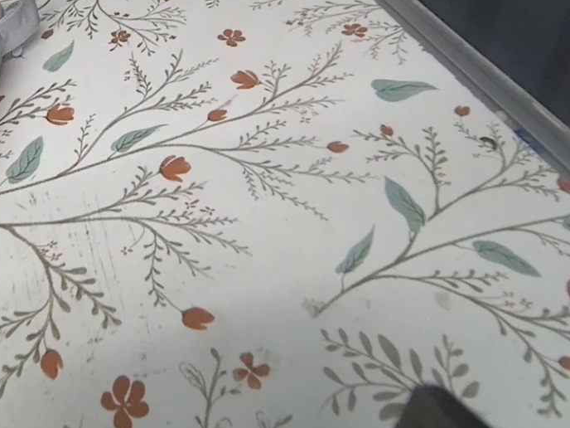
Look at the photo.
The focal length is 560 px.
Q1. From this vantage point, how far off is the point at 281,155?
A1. 29.2 centimetres

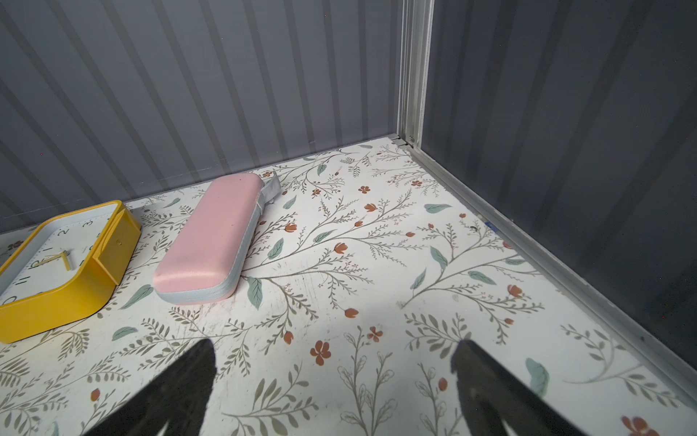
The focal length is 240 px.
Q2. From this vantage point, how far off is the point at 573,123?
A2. 23.3 centimetres

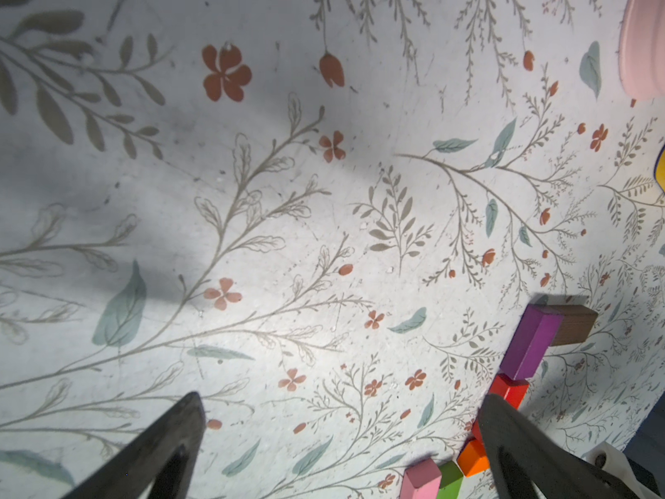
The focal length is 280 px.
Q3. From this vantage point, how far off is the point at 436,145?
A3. 13.7 centimetres

